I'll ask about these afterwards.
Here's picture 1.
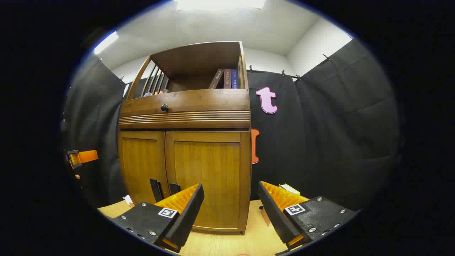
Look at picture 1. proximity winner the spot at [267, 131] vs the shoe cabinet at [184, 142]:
The shoe cabinet at [184, 142].
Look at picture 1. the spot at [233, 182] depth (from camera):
0.330m.
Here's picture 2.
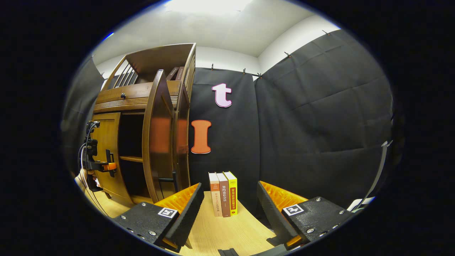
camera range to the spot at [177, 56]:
0.620m.
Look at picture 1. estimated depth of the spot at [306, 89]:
0.924m.
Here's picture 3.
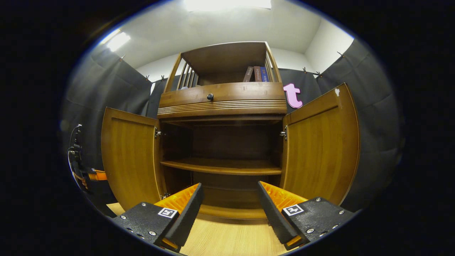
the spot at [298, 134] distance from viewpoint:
0.286m.
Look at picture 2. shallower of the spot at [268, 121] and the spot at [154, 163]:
The spot at [154, 163].
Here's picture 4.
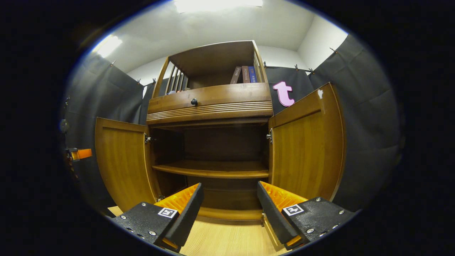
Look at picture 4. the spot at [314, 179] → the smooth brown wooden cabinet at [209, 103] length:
0.406m.
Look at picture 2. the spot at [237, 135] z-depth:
1.053m.
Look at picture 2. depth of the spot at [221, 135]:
1.019m.
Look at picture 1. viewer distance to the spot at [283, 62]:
1.707m.
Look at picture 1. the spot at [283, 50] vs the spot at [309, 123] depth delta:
0.734m.
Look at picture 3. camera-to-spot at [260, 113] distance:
0.383m.
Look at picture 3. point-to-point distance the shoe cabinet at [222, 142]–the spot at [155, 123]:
0.497m.
